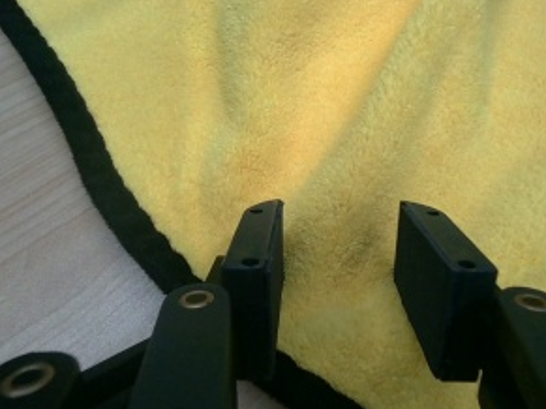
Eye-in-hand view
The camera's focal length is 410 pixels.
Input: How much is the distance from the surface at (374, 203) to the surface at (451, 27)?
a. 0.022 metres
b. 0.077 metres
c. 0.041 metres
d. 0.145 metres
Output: b
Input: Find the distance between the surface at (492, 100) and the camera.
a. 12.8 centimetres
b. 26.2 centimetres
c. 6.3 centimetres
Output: a
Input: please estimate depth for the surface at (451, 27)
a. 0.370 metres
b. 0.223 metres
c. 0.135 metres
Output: c
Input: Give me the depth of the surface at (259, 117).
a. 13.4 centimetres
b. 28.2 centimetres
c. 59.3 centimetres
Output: a
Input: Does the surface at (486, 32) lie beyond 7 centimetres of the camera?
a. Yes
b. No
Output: a
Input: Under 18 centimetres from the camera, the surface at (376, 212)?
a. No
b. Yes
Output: b
